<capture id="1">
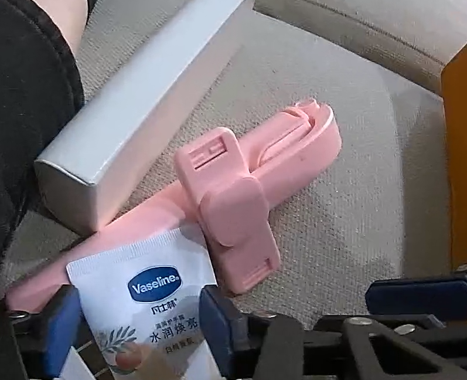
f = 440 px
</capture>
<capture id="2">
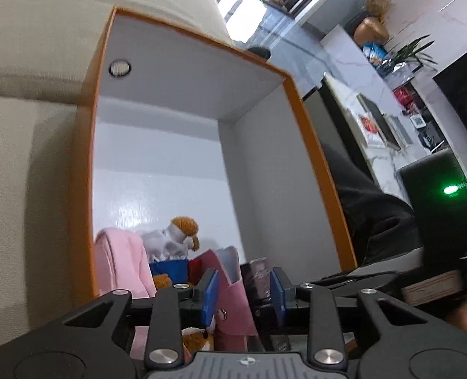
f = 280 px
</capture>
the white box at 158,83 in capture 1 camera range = 6.6in
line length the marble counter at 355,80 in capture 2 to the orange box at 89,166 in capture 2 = 91.4in
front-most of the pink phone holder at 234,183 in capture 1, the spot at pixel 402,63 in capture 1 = The pink phone holder at 234,183 in capture 1
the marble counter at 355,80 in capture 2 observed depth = 79.1in
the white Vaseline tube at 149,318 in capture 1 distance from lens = 6.0in
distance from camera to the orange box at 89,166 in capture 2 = 4.7in
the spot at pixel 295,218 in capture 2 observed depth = 10.8in
